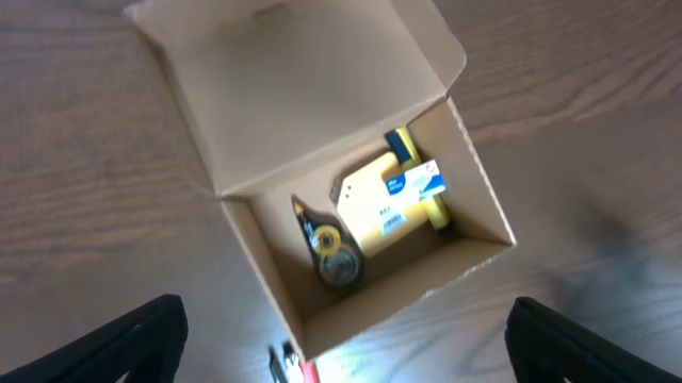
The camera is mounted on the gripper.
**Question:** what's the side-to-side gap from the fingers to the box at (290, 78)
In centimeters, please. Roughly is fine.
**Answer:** 4 centimeters left.

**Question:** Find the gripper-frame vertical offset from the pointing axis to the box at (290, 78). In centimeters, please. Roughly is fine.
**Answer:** 3 centimeters up.

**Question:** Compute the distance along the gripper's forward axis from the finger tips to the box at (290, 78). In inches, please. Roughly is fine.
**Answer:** Roughly 8 inches.

